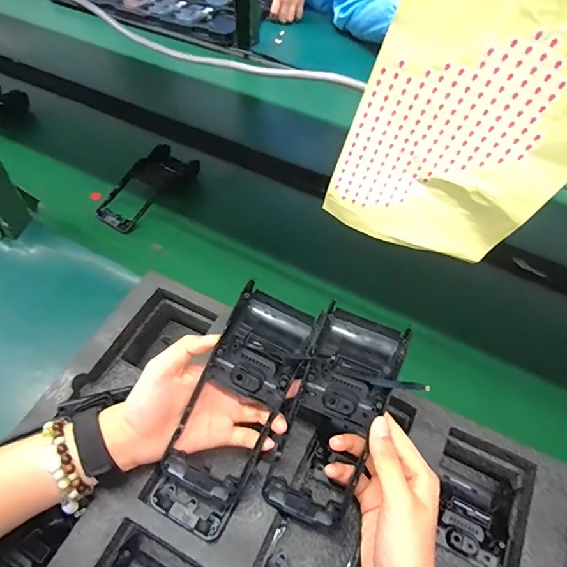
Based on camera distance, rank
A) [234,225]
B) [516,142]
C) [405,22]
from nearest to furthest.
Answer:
[405,22]
[516,142]
[234,225]

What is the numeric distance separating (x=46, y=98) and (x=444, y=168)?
861 millimetres

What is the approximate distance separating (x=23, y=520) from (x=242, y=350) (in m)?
0.224

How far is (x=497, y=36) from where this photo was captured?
0.667 feet

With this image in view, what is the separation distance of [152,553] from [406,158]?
16.70 inches

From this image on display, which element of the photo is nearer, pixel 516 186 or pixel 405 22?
pixel 405 22

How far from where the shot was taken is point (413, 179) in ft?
0.925

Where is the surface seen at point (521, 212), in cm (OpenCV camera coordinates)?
(14.7, -4.4, 26.4)

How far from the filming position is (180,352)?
1.167 ft

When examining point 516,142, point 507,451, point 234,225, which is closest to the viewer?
point 516,142

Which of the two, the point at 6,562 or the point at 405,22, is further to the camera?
the point at 6,562

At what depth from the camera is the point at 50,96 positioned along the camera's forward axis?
0.848 meters

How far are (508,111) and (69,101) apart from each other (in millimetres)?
874

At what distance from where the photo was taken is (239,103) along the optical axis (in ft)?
4.092

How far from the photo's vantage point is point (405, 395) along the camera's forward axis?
43.6 cm

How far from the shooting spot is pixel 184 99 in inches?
50.78

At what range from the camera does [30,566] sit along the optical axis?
14.70 inches

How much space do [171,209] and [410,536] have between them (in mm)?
566

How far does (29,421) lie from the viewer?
41.1cm

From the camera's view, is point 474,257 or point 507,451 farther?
point 507,451

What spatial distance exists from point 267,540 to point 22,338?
440 mm

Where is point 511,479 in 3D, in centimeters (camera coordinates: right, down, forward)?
(22.5, 19.3, 42.2)

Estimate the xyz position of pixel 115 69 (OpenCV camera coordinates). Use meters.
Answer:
(-0.508, -0.645, 1.291)
